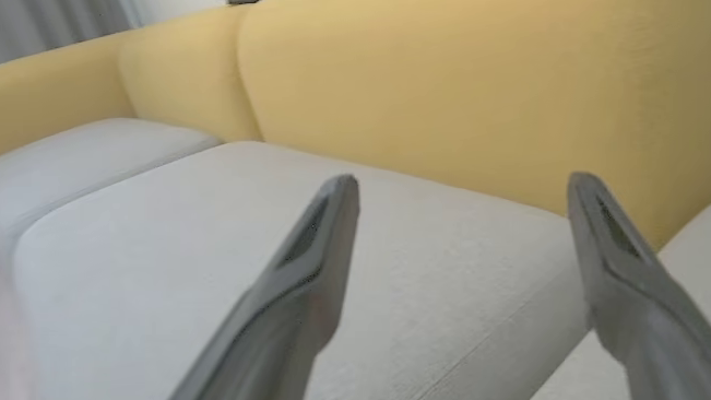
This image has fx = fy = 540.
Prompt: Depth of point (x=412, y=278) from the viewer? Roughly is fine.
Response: roughly 0.58 m

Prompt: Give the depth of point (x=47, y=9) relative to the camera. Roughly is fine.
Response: roughly 3.01 m

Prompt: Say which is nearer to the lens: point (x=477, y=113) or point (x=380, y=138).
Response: point (x=477, y=113)

